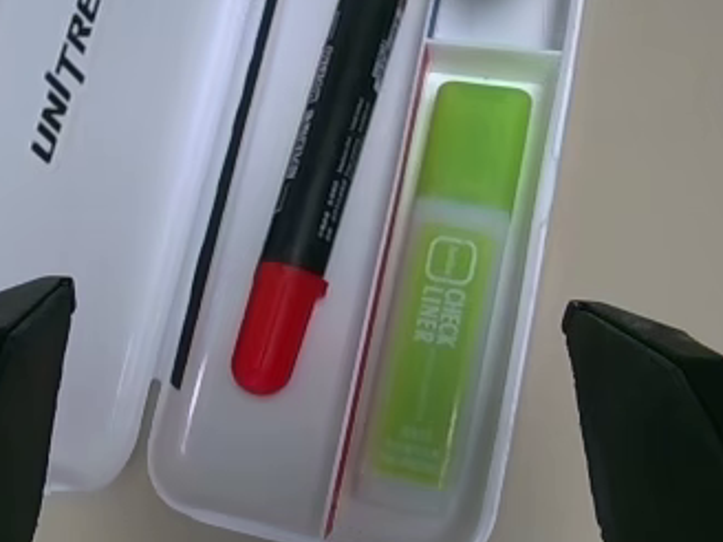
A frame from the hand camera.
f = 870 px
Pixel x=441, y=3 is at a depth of 9.6in.
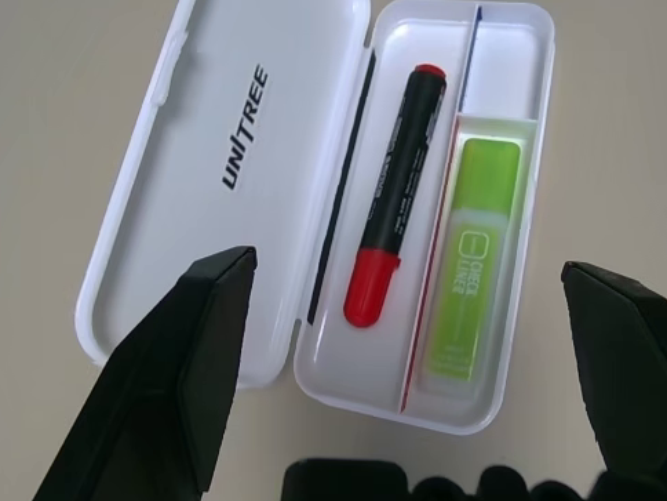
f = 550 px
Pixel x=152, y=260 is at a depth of 7.4in.
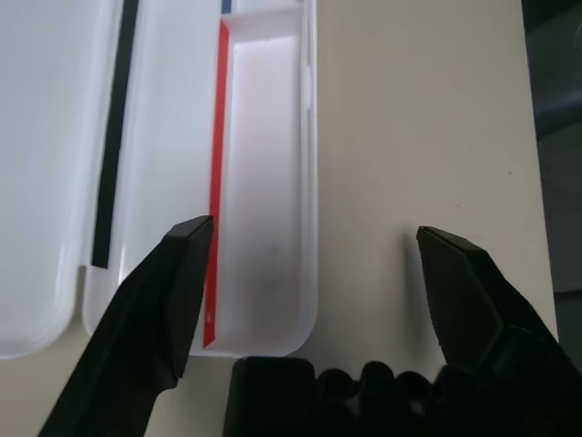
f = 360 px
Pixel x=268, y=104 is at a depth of 5.8in.
